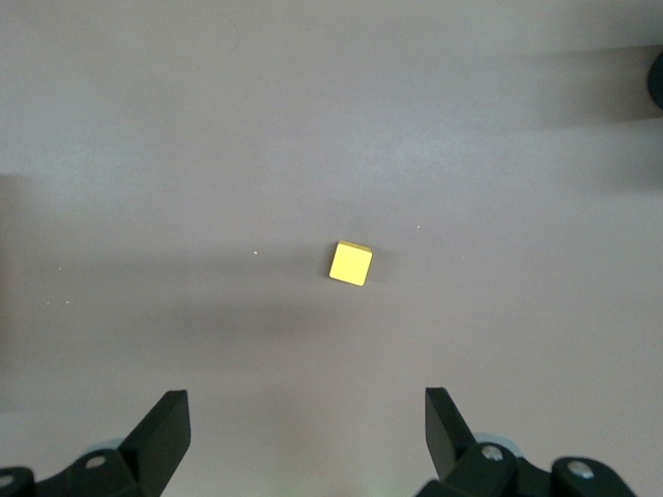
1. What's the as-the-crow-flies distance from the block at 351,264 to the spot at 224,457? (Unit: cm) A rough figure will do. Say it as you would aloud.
Forty centimetres.
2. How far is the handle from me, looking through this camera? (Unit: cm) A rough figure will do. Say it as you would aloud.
No handle in view.
